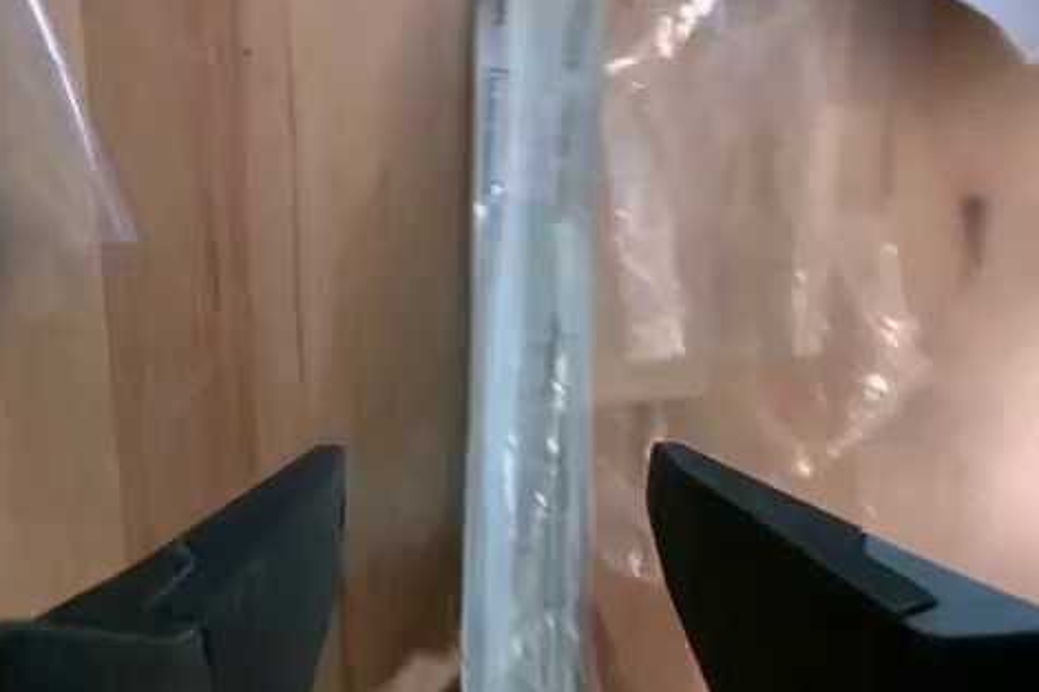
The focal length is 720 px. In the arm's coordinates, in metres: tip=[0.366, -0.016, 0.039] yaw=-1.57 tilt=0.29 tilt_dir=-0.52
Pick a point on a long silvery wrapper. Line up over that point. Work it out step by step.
Long silvery wrapper: pixel (527, 290)
Spot straight below the gripper: (452, 415)
Offset right in the image ≈ 0.015 m
Offset up in the image ≈ 0.028 m
Image right, in the arm's axes = (cos(yaw), sin(yaw)) = (cos(-1.57), sin(-1.57)) = (0.001, -1.000)
Image up, in the arm's axes = (-sin(yaw), cos(yaw)) = (1.000, 0.001)
Move = offset right * image right + offset up * image up = 0.015 * (0.001, -1.000) + 0.028 * (1.000, 0.001) = (0.028, -0.015) m
New position = tip + move = (0.366, -0.016) + (0.028, -0.015) = (0.394, -0.031) m
Distance to move = sqrt(0.028^2 + (-0.015)^2) = 0.032 m
Lined up before the move (within 0.02 m)? 0.032 >= 0.02, so no
